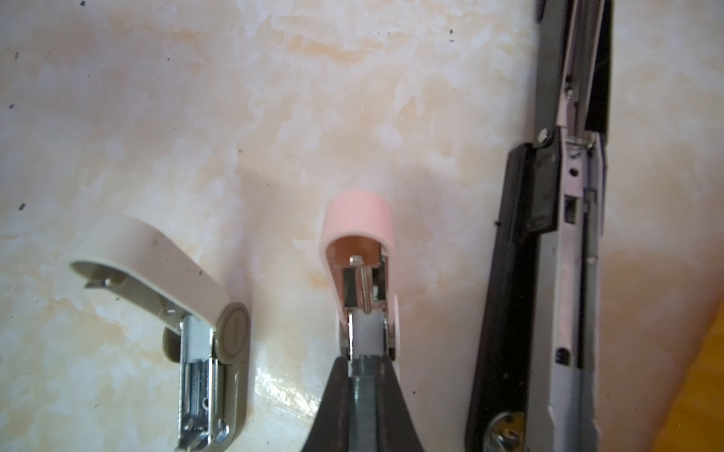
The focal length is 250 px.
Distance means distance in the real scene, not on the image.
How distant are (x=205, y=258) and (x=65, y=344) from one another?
0.090 m

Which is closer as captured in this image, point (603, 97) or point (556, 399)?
point (556, 399)

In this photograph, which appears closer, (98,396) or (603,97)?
(603,97)

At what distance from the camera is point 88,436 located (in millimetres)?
132

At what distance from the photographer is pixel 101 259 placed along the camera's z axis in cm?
7.1

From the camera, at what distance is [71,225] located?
155 millimetres

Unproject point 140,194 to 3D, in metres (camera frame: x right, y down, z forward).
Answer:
(-0.133, -0.018, 0.154)

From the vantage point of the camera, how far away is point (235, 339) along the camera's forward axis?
12.0 cm

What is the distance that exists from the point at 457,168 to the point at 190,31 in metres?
0.197

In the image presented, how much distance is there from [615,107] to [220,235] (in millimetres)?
227

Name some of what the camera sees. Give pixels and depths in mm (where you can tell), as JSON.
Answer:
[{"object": "long black stapler", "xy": [549, 242], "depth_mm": 104}, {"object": "open beige stapler", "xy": [204, 309], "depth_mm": 104}, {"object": "small pink stapler", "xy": [358, 251]}]

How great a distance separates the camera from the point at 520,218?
0.398 ft

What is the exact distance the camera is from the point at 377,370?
84 millimetres

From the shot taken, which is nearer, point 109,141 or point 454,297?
point 454,297

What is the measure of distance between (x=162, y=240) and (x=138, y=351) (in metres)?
0.096

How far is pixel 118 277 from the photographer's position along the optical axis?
0.079 m

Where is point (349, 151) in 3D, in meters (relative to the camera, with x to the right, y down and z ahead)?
(-0.006, -0.040, 0.146)

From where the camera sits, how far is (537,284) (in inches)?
4.08
